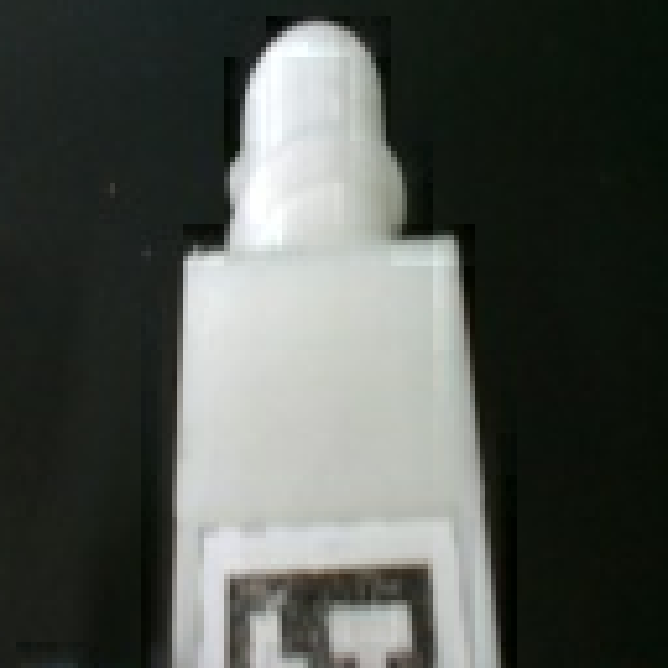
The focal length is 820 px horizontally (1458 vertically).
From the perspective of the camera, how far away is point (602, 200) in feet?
0.437

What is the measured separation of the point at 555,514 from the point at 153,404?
5.7 cm

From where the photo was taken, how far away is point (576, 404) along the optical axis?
121 mm

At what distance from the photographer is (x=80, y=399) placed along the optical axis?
120 mm

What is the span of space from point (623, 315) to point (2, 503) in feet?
0.301

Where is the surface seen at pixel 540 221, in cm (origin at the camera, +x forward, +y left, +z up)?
(13.2, -3.2, 1.0)

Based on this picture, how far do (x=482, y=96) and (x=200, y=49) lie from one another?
0.049m

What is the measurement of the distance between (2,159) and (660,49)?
0.111 metres

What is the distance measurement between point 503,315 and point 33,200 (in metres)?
0.076

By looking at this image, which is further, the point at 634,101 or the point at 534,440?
the point at 634,101

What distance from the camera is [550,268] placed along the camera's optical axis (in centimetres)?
12.9

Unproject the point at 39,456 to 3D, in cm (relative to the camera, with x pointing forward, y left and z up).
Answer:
(11.7, 4.3, -1.0)

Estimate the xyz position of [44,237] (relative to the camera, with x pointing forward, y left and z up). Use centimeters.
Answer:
(12.9, 4.7, 0.9)

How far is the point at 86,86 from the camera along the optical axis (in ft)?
0.459

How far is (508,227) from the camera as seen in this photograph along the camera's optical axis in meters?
0.131

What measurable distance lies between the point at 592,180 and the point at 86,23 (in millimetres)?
88

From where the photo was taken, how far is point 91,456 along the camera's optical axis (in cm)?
11.7

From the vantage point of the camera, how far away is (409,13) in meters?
0.146

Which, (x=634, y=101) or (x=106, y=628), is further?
(x=634, y=101)

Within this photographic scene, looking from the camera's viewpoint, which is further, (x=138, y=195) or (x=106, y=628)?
(x=138, y=195)

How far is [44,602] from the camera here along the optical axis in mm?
109
